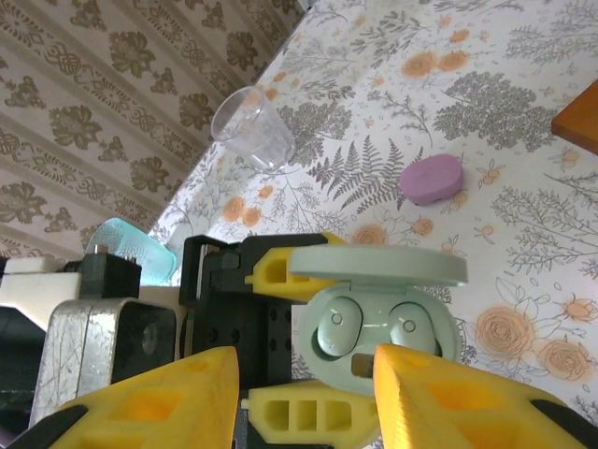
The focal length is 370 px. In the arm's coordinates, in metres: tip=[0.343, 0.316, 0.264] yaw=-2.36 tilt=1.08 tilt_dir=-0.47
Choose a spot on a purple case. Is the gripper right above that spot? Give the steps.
Purple case: at (431, 180)
Going straight down, the gripper lands at: (468, 418)
Error right in the image ~ 0.019 m (measured parallel to the ground, though from here the point appears left of the landing spot)
Error up in the image ~ 0.199 m
Image right, in the arm's axes = (cos(yaw), sin(yaw)) = (cos(-2.36), sin(-2.36)) = (-0.710, -0.704)
Image up, in the arm's axes = (-sin(yaw), cos(yaw)) = (0.704, -0.710)
Move = error right * image right + error up * image up = 0.019 * (-0.710, -0.704) + 0.199 * (0.704, -0.710) = (0.127, -0.155) m
New position = tip + move = (0.343, 0.316) + (0.127, -0.155) = (0.470, 0.161) m
Length of the move = sqrt(0.127**2 + (-0.155)**2) = 0.200 m
Lined up (within 0.02 m)? 0.200 >= 0.02, so no
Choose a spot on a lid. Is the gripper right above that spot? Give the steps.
Lid: at (368, 266)
Going straight down, the gripper lands at: (468, 418)
Error right in the image ~ 0.016 m (measured parallel to the ground, though from here the point appears left of the landing spot)
Error up in the image ~ 0.026 m
Image right, in the arm's axes = (cos(yaw), sin(yaw)) = (cos(-2.36), sin(-2.36)) = (-0.710, -0.704)
Image up, in the arm's axes = (-sin(yaw), cos(yaw)) = (0.704, -0.710)
Move = error right * image right + error up * image up = 0.016 * (-0.710, -0.704) + 0.026 * (0.704, -0.710) = (0.007, -0.030) m
New position = tip + move = (0.343, 0.316) + (0.007, -0.030) = (0.350, 0.286) m
Length of the move = sqrt(0.007**2 + (-0.030)**2) = 0.031 m
Lined up (within 0.02 m)? 0.031 >= 0.02, so no
